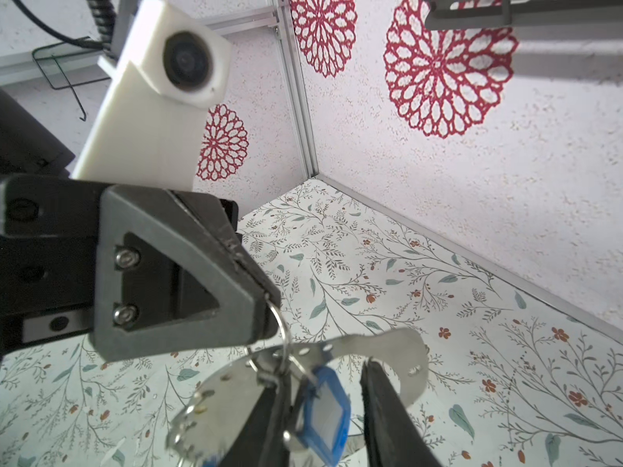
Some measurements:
[request] Alignment to the blue-tagged key @ <324, 421>, two components please: lateral and vertical.
[reply] 0.1 cm left, then 0.7 cm down.
